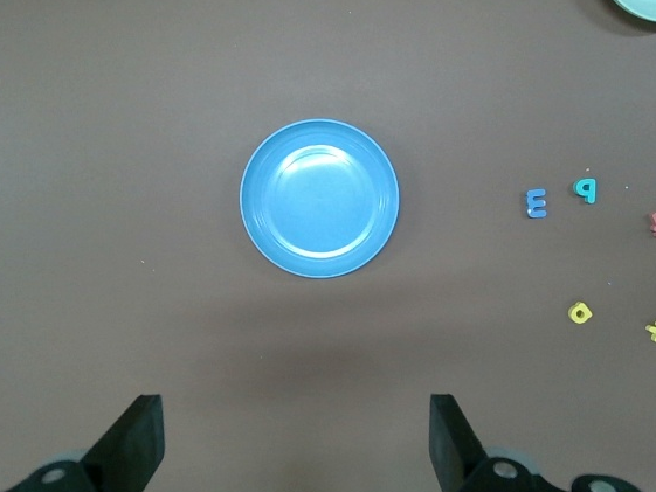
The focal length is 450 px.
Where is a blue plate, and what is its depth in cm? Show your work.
Position in the image: (318, 191)
Opposite edges: (240, 198), (398, 198)
Size in pixels = 398 − 240 = 158 px
Actual size ≈ 19.6 cm
Distance from the camera = focal length × actual size ÷ size in pixels = 450 × 19.6 ÷ 158 = 55.8 cm
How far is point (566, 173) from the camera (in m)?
0.585
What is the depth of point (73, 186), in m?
0.585
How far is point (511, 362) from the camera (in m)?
0.609
